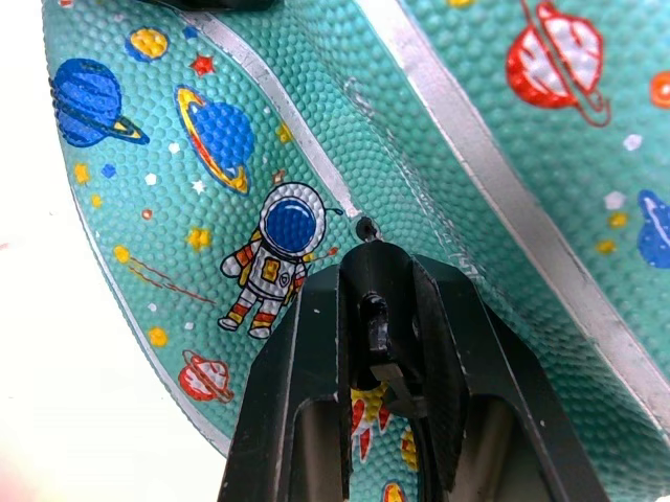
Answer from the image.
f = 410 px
Estimate the distance from the camera to the surface at <541, 257>.
=> Approximately 6 centimetres
How far back from the lens is the surface at <378, 338>?
=> Approximately 8 centimetres
distance camera the surface at <70, 86>
=> Approximately 8 centimetres
Is the surface at <325, 189> less than 7 centimetres out from the lens? (yes/no)
=> No
How far away does the surface at <93, 119> sit from the point where this was shot?
=> Approximately 8 centimetres
Which object has the greater depth, the surface at <261, 179> or the surface at <481, 207>?
=> The surface at <261, 179>
